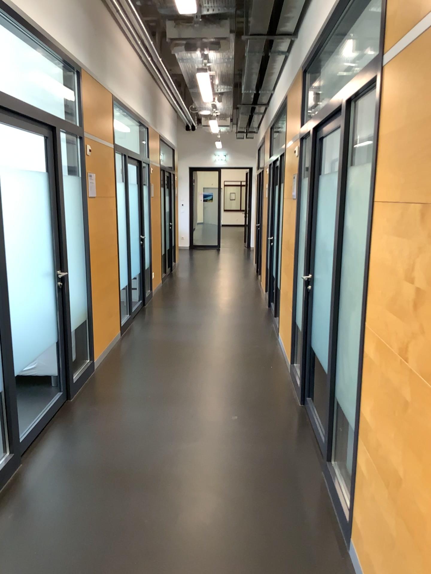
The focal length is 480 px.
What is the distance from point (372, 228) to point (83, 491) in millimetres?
2028

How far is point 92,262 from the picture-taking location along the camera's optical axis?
14.0ft

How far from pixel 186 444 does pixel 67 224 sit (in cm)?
205

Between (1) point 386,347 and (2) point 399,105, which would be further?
(1) point 386,347

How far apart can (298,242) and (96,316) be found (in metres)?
1.95

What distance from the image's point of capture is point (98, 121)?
4.35m

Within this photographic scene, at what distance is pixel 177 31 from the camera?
450 cm

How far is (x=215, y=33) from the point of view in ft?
14.6

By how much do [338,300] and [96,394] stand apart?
229cm

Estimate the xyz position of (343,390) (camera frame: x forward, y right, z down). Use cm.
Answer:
(226, 61, 52)

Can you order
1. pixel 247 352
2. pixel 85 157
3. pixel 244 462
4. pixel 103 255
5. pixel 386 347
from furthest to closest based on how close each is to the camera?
1. pixel 247 352
2. pixel 103 255
3. pixel 85 157
4. pixel 244 462
5. pixel 386 347

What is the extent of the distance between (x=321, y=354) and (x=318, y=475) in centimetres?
68

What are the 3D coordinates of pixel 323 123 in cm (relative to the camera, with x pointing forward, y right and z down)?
(271, 62, -90)

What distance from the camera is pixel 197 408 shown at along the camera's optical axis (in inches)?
141

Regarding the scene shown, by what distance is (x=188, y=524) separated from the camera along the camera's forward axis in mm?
2320

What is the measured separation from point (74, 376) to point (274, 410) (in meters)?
1.70

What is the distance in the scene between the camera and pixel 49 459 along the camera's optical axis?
2.86 m

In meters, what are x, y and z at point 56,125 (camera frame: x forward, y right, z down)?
(3.34, -1.11, -1.09)

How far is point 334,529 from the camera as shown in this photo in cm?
229

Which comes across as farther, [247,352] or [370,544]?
[247,352]

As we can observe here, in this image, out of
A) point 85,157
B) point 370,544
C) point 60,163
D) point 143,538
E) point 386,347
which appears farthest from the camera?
point 85,157

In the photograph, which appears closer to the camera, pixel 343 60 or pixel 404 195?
pixel 404 195

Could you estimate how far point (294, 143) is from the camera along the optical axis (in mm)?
4090
